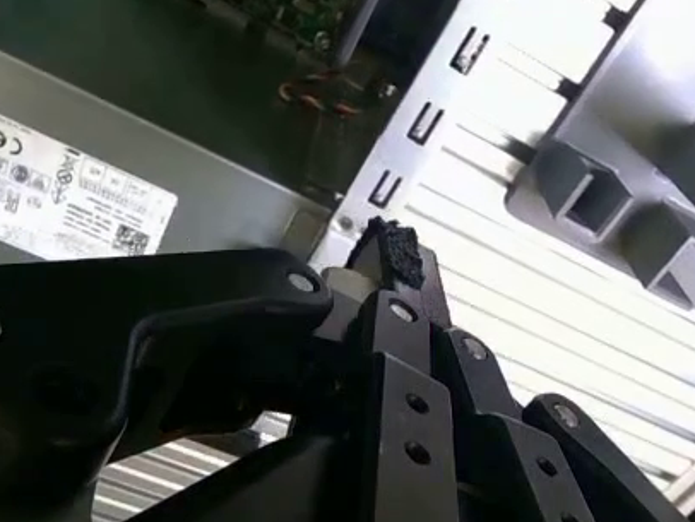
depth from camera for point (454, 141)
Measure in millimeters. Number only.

364

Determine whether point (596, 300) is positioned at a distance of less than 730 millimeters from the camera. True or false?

true

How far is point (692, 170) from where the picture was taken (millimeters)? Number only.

339

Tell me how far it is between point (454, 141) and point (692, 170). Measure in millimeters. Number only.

122

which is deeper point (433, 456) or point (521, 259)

point (521, 259)

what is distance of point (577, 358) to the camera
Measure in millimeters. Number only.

437

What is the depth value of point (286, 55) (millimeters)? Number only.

334

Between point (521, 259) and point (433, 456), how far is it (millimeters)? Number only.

331

